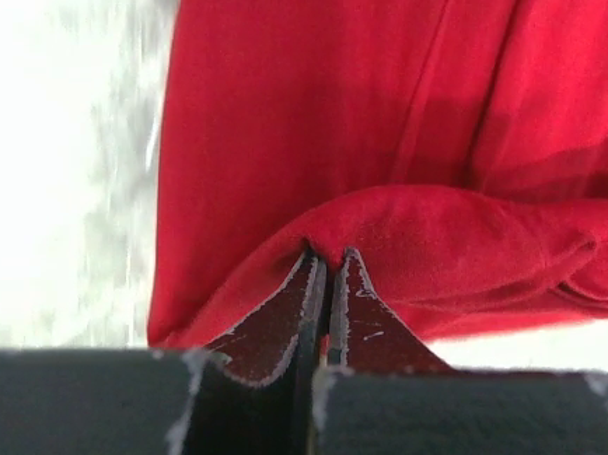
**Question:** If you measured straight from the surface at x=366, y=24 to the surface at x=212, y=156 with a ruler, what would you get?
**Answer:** Estimated: 2.8 inches.

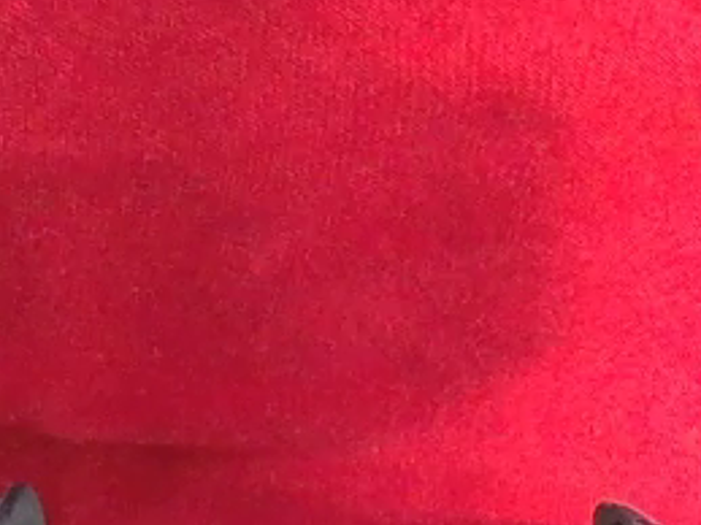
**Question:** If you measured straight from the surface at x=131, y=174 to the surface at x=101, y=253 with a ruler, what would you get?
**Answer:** Estimated: 0.5 inches.

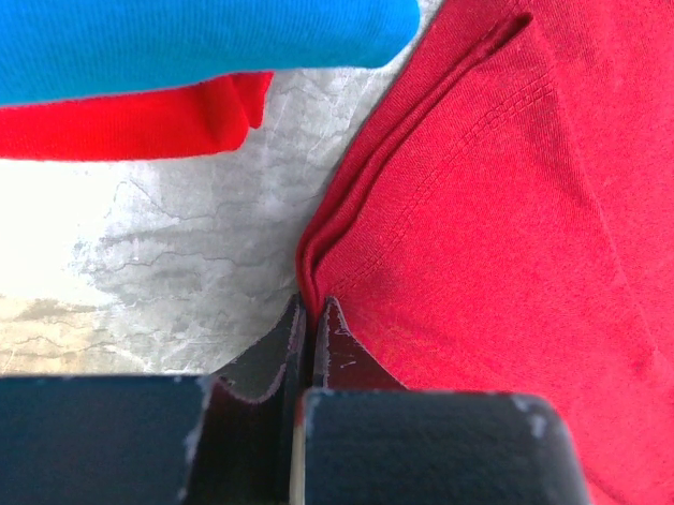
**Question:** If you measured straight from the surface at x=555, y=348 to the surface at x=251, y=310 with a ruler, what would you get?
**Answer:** Estimated: 6.0 inches.

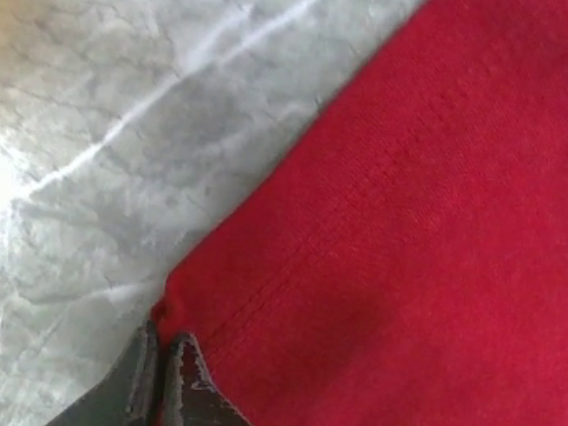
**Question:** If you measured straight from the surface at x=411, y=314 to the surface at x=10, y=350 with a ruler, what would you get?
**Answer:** Estimated: 3.8 inches.

